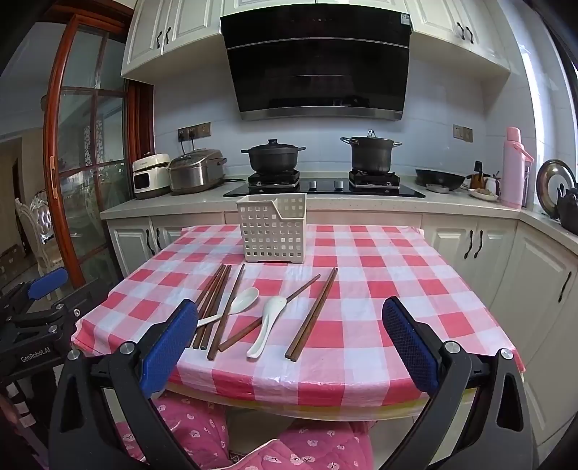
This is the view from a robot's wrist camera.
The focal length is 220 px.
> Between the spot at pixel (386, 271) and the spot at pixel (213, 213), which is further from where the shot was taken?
the spot at pixel (213, 213)
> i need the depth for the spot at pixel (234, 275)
47.3cm
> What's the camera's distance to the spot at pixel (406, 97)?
102.0cm
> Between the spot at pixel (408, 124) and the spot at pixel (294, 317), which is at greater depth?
the spot at pixel (408, 124)
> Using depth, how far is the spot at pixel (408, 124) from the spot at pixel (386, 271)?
111.1cm
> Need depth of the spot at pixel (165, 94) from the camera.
116.0cm
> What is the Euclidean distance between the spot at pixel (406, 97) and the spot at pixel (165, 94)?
160.9cm
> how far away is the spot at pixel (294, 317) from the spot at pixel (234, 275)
18.9cm
